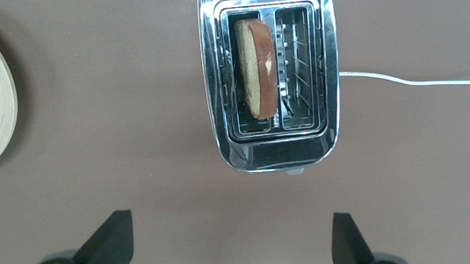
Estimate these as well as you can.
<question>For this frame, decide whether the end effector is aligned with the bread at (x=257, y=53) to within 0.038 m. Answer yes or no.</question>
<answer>No</answer>
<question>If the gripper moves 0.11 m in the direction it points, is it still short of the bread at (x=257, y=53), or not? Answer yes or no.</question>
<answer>Yes</answer>
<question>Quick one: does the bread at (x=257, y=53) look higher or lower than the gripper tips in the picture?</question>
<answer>Higher</answer>
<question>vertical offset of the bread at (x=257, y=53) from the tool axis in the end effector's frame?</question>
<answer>Up: 0.082 m</answer>
